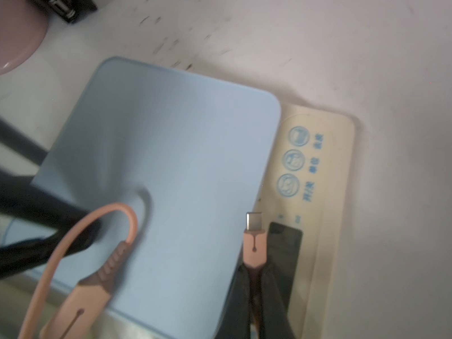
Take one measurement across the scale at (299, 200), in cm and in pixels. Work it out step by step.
Physical size ≈ 18.3 cm
Edges: (35, 176), (338, 239)
Size in pixels = sqrt((338 - 35)^2 + (239 - 176)^2) = 309 px
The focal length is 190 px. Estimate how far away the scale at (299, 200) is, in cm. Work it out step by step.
Depth = focal length * physical size / size in pixels = 190 * 18.3 / 309 = 11.3 cm
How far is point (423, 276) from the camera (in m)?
0.109
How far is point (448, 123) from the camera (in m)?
0.130
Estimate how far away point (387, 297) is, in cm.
10.7
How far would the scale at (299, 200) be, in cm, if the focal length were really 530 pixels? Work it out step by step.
Depth = focal length * physical size / size in pixels = 530 * 18.3 / 309 = 31.4 cm
